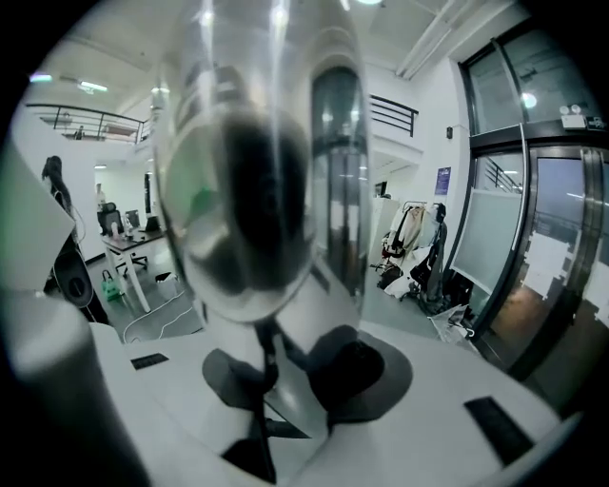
Measured from the camera, the spot at pixel <396, 135> is 2.1 m away.
Between the spot at pixel <377, 259> and the spot at pixel <389, 260>, the one closer to the camera is the spot at pixel <389, 260>.
Comparing how far the spot at pixel <384, 122> and the spot at pixel <402, 186> are from the camera, the nearer is the spot at pixel <384, 122>.
